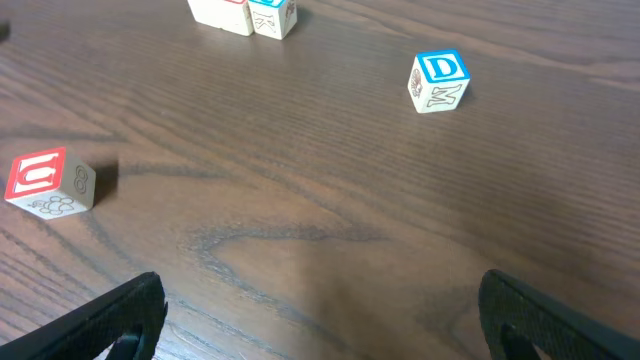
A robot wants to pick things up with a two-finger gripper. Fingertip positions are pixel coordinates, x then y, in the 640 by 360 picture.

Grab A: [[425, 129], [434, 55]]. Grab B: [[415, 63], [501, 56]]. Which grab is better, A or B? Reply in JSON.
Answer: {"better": "A", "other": "slips"}

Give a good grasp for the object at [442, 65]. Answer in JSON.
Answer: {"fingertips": [[381, 85], [486, 100]]}

